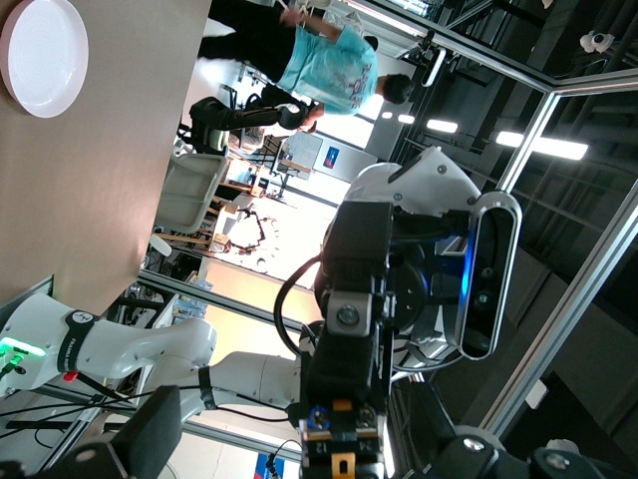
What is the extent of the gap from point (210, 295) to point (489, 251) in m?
1.499

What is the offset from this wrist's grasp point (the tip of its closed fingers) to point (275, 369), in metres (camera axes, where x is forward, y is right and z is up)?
(0.635, -0.086, -0.198)

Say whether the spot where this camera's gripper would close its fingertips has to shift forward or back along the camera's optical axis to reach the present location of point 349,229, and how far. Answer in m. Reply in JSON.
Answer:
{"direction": "forward", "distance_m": 0.040}

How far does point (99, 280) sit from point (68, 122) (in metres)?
0.568

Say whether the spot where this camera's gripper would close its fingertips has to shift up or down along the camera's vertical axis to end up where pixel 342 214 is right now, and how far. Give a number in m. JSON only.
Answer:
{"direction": "up", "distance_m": 0.079}

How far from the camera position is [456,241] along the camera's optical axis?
0.291 meters

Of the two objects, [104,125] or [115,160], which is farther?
[115,160]

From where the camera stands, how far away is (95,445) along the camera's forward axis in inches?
4.18

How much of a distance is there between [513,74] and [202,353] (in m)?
1.164

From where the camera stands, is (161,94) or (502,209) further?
(161,94)

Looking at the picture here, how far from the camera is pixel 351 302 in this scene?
0.601ft

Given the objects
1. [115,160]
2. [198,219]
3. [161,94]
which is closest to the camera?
[115,160]

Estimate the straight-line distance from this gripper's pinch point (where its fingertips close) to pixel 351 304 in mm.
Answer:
45

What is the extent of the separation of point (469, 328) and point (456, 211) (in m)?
0.084

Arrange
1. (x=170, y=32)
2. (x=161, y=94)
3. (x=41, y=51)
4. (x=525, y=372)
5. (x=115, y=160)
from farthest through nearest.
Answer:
(x=161, y=94) > (x=170, y=32) > (x=115, y=160) > (x=525, y=372) > (x=41, y=51)

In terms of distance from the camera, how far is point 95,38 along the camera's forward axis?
0.741 m

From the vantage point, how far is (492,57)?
1.128 metres

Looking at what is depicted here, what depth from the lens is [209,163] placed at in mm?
2120

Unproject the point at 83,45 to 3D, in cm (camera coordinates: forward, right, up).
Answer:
(65.9, -41.1, 34.1)

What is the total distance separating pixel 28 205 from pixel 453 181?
0.773 meters

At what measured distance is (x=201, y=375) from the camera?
2.487 ft

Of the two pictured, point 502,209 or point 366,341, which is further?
point 502,209

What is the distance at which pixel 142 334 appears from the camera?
0.836 meters

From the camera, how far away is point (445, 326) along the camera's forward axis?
327mm

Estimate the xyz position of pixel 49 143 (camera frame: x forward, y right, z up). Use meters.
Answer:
(0.711, -0.506, 0.187)

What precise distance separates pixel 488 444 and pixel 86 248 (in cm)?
111.1

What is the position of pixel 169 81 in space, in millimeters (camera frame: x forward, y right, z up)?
(1161, -460, 491)
